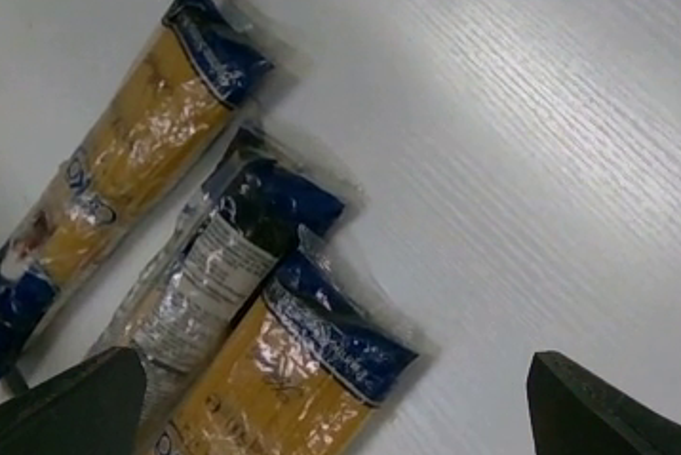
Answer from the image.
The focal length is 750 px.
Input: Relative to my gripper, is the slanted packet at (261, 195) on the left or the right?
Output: left
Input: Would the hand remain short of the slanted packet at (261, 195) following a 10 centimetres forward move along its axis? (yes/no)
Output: yes
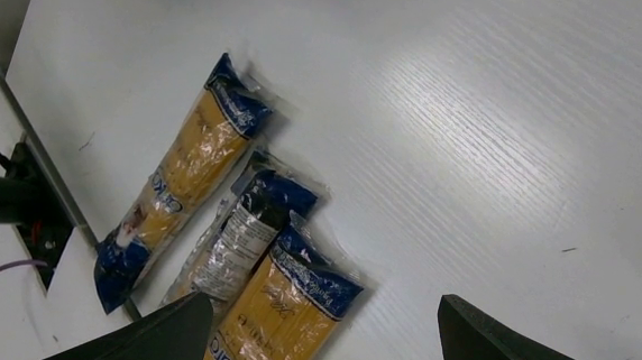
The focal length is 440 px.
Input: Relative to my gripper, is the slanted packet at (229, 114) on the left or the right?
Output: left
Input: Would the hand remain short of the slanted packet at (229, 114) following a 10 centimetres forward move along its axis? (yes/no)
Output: yes
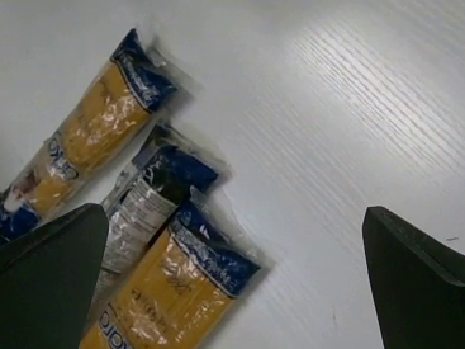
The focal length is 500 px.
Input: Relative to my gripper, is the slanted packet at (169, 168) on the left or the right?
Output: left
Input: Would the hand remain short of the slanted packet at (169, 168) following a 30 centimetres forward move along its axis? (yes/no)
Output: no
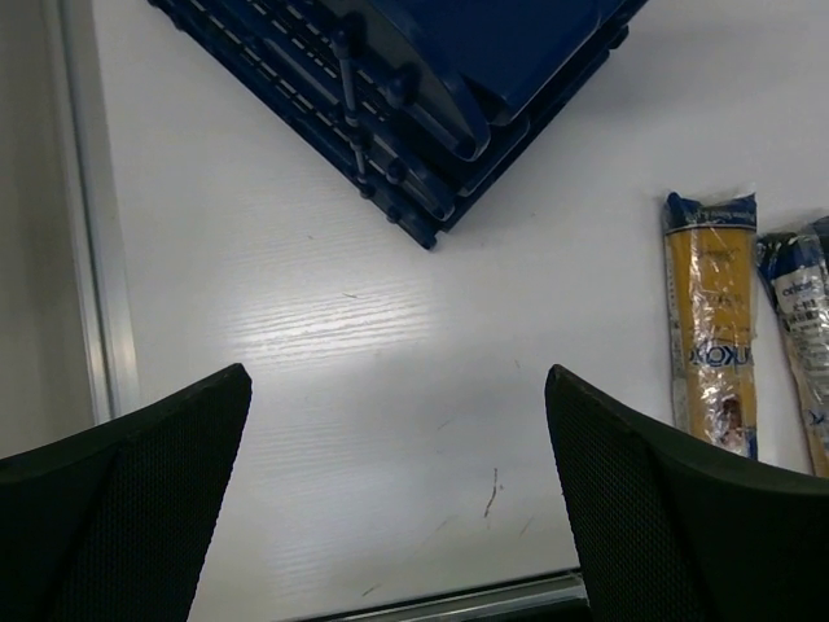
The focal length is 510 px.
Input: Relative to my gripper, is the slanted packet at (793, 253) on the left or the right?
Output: right
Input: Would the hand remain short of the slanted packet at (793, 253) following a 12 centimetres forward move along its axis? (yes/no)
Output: yes
